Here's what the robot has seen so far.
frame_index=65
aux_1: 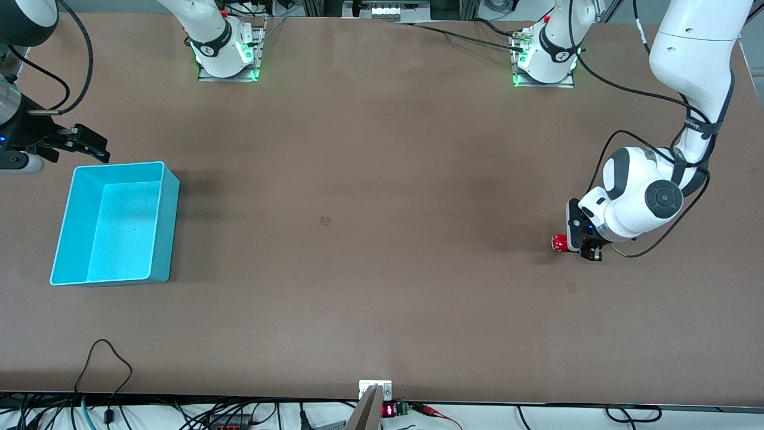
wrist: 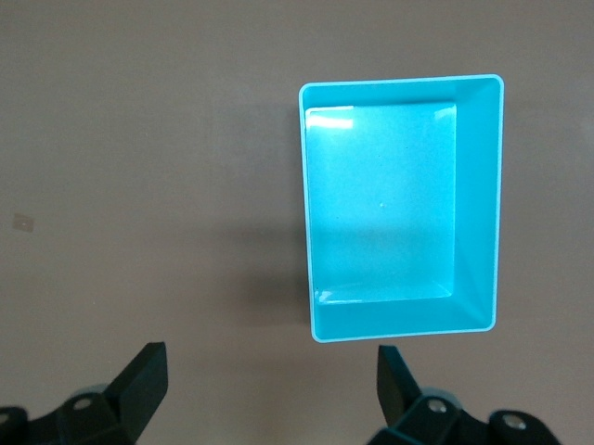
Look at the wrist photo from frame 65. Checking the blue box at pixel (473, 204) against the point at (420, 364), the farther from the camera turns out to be the point at (420, 364).
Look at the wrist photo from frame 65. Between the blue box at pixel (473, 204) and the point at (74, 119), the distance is 575 millimetres.
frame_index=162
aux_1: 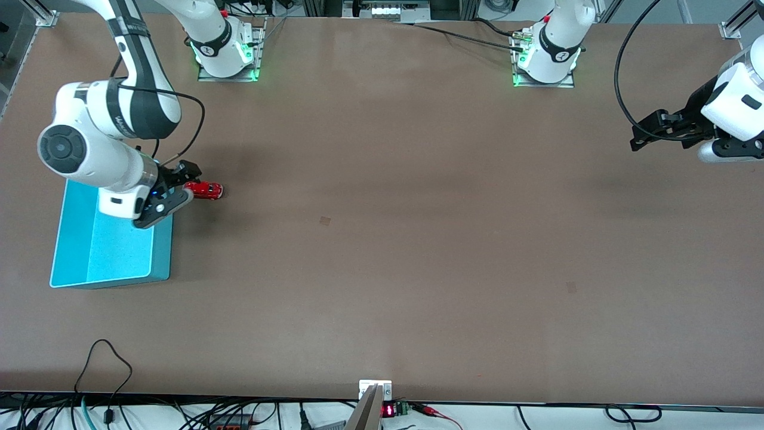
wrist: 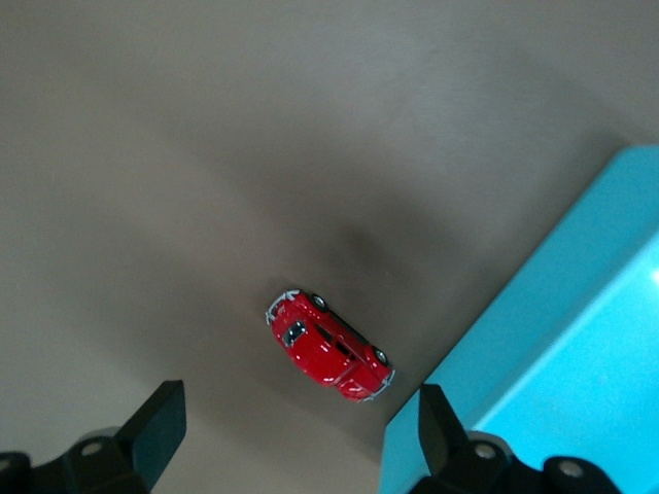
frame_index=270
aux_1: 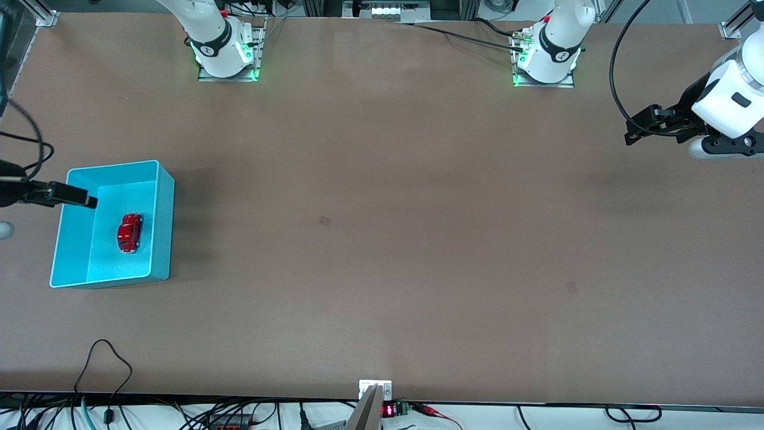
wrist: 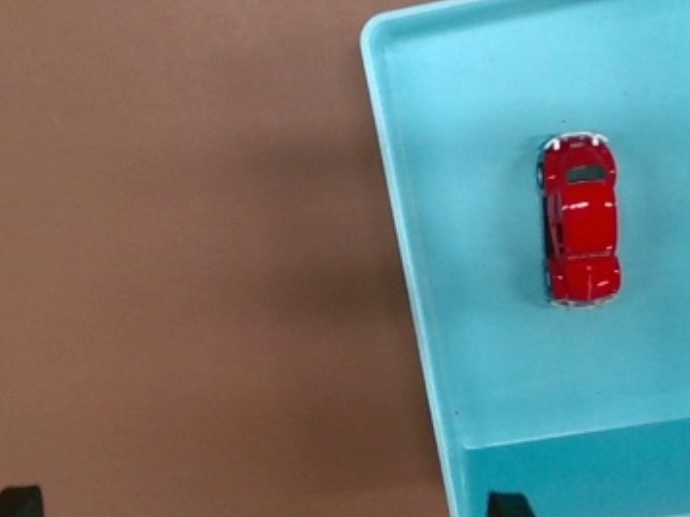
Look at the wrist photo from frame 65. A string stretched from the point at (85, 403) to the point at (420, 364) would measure 561 millimetres.
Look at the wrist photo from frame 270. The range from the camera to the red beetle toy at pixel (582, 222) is 469 millimetres.
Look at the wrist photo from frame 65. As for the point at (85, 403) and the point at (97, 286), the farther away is the point at (97, 286).
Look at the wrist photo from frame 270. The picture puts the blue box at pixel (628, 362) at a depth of 528 millimetres.
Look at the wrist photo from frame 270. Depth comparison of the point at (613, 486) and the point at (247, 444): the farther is the point at (247, 444).
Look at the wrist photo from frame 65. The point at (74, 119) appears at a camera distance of 508 millimetres.
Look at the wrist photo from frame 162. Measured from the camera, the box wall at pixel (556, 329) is 211 millimetres away.
